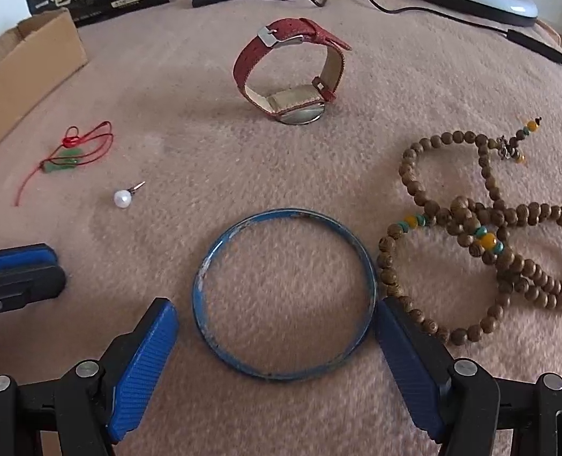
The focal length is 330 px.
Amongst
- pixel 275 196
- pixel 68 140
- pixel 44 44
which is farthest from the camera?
pixel 44 44

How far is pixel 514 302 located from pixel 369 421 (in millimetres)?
76

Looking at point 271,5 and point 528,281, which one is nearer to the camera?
point 528,281

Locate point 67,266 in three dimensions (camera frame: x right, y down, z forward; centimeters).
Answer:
(-10.2, 2.0, 13.4)

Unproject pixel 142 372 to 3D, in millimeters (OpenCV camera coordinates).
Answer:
(-39, 42, 82)

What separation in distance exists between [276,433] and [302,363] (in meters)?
0.027

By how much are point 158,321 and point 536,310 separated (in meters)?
0.147

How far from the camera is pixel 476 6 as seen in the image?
0.256 meters

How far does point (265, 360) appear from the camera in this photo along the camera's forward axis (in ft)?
0.358

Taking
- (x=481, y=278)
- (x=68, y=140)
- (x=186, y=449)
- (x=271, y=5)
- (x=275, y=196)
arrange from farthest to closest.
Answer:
(x=271, y=5), (x=68, y=140), (x=275, y=196), (x=481, y=278), (x=186, y=449)

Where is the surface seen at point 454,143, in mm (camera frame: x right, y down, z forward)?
(92, -44, 154)

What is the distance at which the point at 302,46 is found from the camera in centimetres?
22.4

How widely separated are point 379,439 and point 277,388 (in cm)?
4.0

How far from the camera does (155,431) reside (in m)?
0.096

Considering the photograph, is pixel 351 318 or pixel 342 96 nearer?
pixel 351 318

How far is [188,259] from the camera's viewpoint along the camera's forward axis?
0.132 m

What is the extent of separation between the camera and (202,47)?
0.786 feet

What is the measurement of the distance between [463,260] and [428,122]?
0.087 metres

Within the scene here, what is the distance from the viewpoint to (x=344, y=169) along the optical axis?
151mm

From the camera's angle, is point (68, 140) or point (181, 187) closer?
point (181, 187)

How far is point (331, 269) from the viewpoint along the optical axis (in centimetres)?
12.5

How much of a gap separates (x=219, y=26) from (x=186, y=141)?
0.166m

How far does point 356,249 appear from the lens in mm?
128
